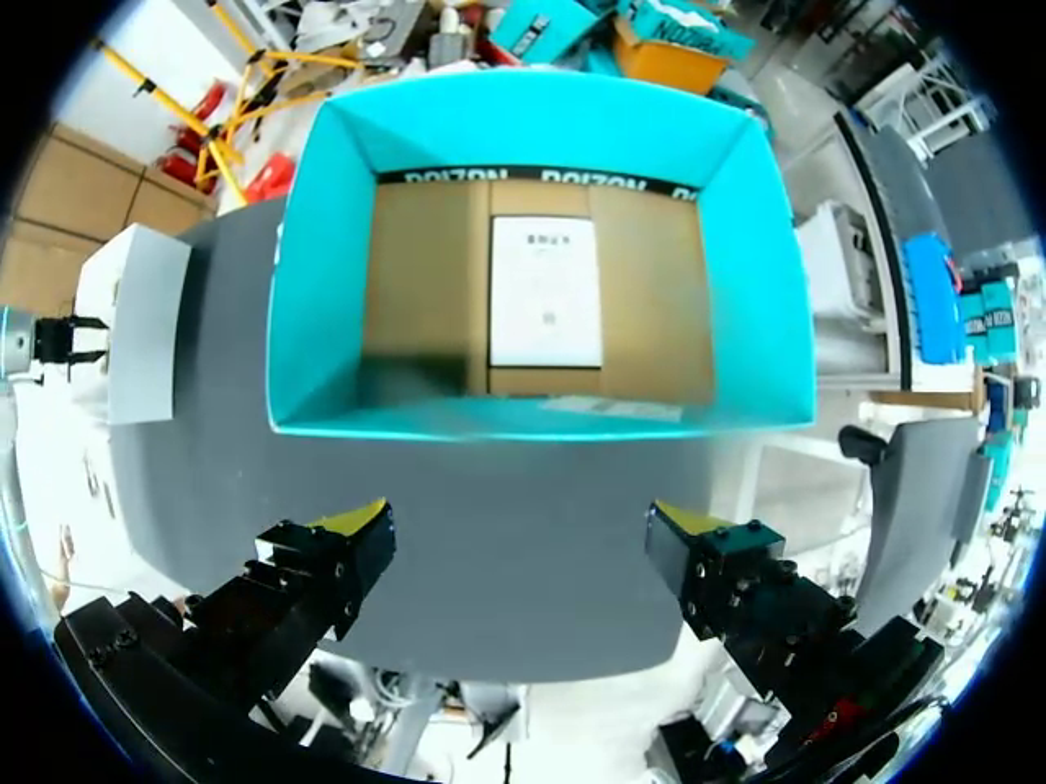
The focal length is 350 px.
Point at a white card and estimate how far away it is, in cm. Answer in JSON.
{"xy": [543, 293], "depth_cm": 34.5}
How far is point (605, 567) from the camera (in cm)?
35.1
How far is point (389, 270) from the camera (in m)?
0.342
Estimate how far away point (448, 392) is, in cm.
34.5
